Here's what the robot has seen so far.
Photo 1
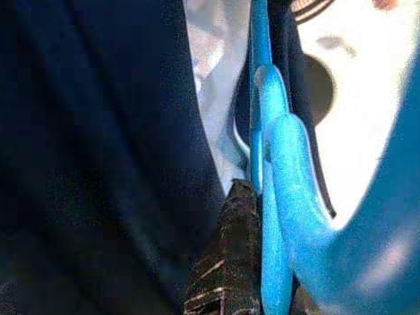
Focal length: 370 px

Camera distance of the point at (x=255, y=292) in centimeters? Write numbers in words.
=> Six centimetres
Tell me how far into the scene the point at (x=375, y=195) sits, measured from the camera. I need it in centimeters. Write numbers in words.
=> Five centimetres
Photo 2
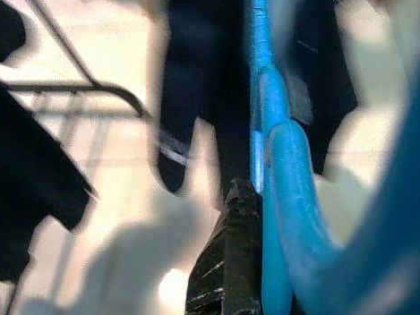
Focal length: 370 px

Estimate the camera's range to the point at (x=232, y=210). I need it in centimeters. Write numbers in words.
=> Eight centimetres
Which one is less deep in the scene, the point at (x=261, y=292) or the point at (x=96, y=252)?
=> The point at (x=261, y=292)
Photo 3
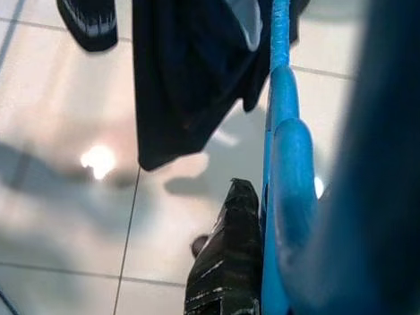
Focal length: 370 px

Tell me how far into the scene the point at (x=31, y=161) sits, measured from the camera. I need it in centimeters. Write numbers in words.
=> Seventy-eight centimetres
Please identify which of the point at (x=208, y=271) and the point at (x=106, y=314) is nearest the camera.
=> The point at (x=208, y=271)
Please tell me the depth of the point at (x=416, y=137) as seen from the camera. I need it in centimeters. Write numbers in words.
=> Eight centimetres
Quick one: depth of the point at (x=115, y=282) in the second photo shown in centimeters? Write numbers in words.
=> Eighty centimetres
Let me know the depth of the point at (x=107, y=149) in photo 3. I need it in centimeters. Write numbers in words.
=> Eighty centimetres
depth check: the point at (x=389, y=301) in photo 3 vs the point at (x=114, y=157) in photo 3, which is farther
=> The point at (x=114, y=157) in photo 3
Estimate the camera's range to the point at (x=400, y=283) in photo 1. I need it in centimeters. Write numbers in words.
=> Four centimetres
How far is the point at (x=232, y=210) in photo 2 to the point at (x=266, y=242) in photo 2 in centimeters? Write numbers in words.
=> Two centimetres
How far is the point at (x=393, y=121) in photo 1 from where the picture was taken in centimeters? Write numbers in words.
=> Five centimetres
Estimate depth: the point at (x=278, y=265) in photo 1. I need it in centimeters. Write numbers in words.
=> Six centimetres
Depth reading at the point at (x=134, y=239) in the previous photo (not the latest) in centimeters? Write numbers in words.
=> Eighty-four centimetres
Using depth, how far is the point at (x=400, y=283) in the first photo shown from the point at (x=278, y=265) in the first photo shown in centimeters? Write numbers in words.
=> Two centimetres
